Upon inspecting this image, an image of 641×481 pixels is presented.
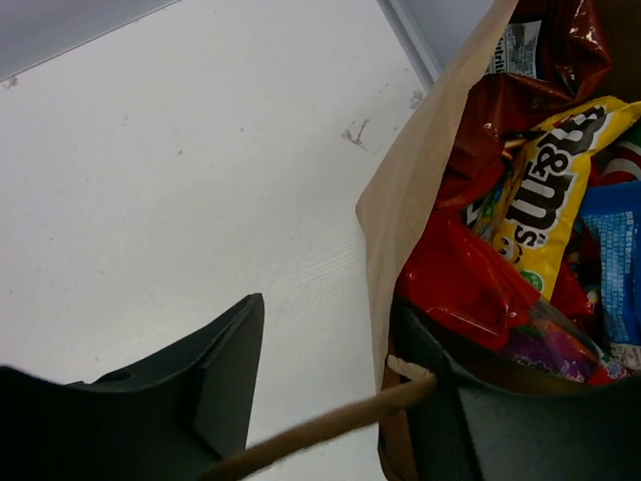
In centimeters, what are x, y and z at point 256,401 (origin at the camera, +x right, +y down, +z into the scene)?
(-7.5, 16.1, 40.9)

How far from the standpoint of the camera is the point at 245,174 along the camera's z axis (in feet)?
1.458

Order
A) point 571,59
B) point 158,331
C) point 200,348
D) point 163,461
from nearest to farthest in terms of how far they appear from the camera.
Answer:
1. point 163,461
2. point 200,348
3. point 571,59
4. point 158,331

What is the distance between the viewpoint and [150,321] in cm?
42.7

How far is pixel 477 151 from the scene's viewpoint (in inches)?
7.54

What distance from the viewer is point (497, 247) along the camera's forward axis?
0.217 metres

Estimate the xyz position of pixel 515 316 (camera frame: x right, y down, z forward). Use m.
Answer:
(0.090, 0.033, 0.189)

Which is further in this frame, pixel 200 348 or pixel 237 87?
pixel 237 87

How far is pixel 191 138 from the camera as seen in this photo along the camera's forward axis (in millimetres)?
455

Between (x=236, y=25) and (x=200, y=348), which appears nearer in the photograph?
(x=200, y=348)

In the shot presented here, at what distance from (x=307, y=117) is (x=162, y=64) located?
0.192 metres

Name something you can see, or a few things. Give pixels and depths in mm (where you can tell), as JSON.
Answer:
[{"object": "table", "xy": [181, 150], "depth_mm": 453}, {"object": "dark red packet", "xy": [551, 41], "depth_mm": 197}, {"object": "twisted handle", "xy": [321, 426]}, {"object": "yellow packet", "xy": [546, 191], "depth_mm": 199}, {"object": "paper bag", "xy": [401, 200]}, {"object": "blue packet", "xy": [611, 252], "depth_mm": 198}]

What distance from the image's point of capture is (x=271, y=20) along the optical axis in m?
0.471

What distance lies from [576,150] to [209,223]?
0.356 metres

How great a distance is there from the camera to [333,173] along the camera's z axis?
1.439 feet

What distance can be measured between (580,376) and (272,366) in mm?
294

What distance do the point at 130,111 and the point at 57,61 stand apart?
0.398 ft

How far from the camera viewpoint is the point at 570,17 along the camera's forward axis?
0.191 metres
